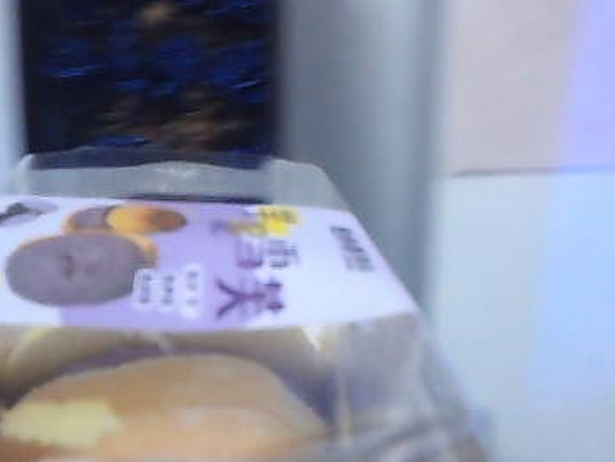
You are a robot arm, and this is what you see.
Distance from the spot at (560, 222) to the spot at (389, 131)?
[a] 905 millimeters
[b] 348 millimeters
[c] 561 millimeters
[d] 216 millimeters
[d]
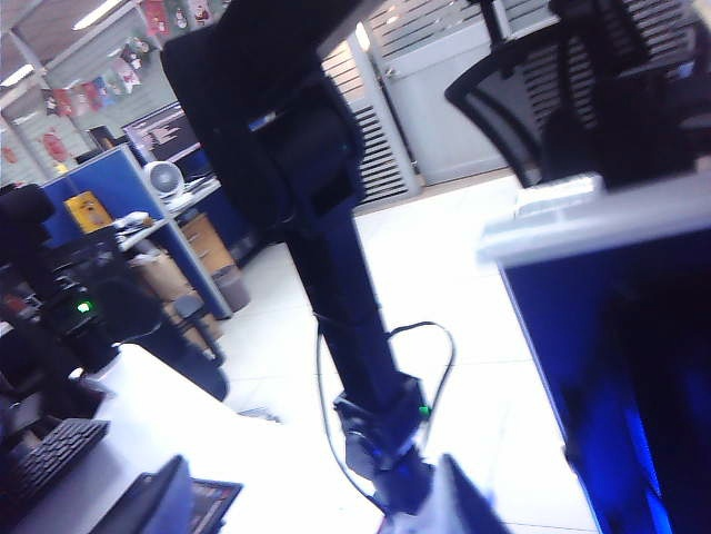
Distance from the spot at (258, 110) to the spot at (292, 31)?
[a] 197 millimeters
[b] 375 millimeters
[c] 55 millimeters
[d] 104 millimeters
[c]
